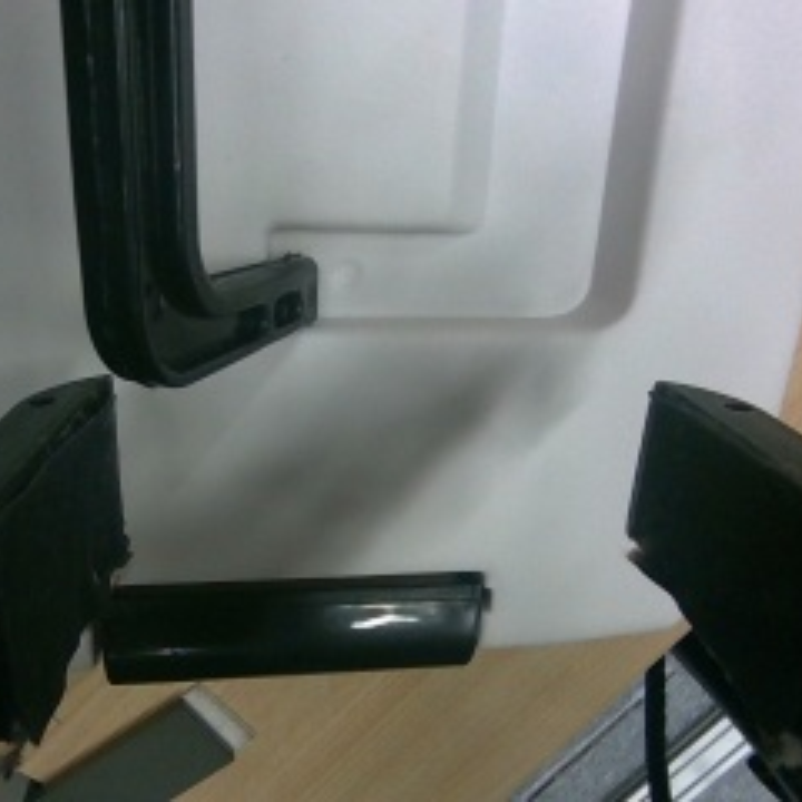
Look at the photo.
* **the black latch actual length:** 3 in
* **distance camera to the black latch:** 5 in
